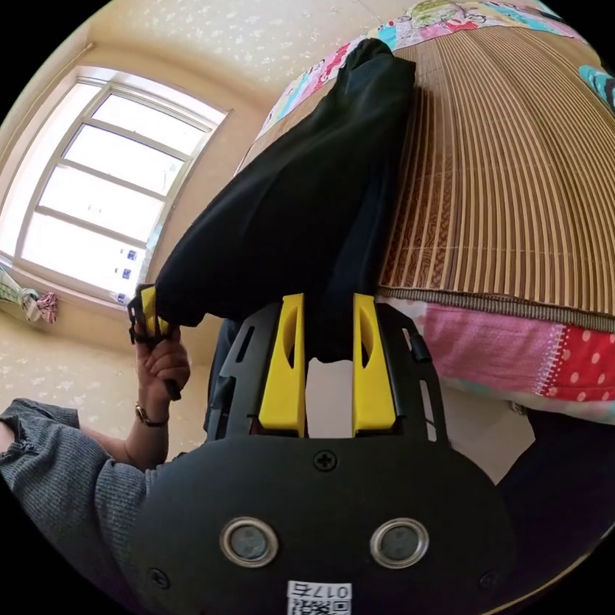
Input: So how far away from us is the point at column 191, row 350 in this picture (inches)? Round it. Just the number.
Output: 61
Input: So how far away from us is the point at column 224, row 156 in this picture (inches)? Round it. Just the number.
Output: 55
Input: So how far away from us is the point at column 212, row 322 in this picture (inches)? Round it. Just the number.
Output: 64
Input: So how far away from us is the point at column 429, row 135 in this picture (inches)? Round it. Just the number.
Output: 7
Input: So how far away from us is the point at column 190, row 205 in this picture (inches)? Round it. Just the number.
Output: 53
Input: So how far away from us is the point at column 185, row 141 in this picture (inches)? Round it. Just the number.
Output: 51
